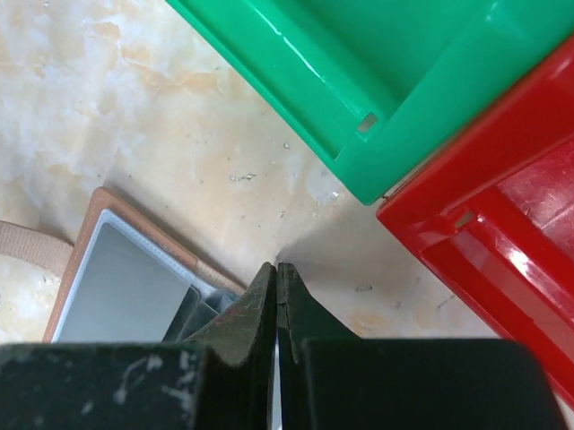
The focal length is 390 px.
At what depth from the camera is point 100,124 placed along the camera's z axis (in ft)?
0.567

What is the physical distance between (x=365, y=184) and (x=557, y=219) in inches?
2.51

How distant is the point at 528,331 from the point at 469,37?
0.073 meters

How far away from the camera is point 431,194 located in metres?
0.080

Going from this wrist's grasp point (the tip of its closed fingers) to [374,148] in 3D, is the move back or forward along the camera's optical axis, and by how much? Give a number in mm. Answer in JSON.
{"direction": "back", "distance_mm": 63}

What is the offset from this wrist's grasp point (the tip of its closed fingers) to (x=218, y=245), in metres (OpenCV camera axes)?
(-0.026, -0.009, 0.013)

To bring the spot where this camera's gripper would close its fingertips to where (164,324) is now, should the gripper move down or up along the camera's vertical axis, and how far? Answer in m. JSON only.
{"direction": "down", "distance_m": 0.026}

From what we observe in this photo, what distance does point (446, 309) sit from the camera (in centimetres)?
13.3

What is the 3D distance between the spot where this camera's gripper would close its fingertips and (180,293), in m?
0.046

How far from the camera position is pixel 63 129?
18.1cm

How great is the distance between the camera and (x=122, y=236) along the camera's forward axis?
171 millimetres

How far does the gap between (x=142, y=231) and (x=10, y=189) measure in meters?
0.091

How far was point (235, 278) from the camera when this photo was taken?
0.530ft

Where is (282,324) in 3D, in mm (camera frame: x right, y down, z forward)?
(-1, 25, 87)

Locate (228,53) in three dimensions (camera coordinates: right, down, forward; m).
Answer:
(-0.016, -0.045, 0.109)

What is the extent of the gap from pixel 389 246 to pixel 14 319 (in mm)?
215

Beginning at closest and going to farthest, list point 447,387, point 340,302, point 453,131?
point 447,387 < point 453,131 < point 340,302

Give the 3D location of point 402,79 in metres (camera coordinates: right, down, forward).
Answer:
(0.037, -0.043, 0.124)

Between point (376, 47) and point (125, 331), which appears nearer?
point (376, 47)

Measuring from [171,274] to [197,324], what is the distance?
0.024 metres

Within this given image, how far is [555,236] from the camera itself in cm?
11.5

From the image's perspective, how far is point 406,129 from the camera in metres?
0.074

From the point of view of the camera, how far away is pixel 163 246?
16.5 centimetres

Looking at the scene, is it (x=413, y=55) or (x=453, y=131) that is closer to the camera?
(x=453, y=131)

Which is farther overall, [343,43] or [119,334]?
[119,334]

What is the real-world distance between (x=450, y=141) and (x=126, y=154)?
14.3cm

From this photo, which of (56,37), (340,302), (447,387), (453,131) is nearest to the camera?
(447,387)
